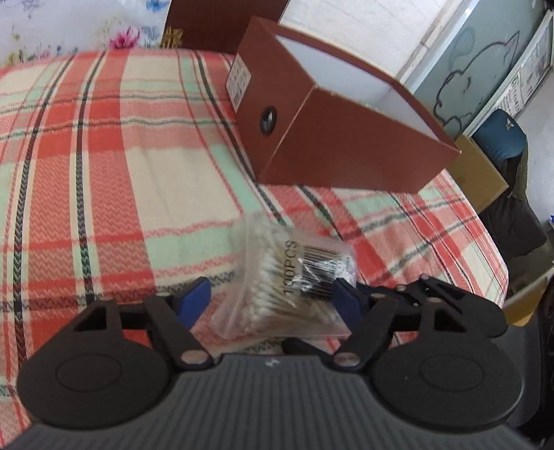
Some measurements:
Question: Is the distance from the camera to the surface at <448, 43> greater than the distance to the surface at <471, 185>? Yes or no?
Answer: No

Question: Is the distance from the camera to the surface at <97, 65> greater than the distance to the surface at <156, 53>? Yes or no?
Answer: No

Question: Is the distance from the camera to the surface at <430, 56> greater than the distance to the surface at <126, 240>? Yes or no?
Answer: Yes

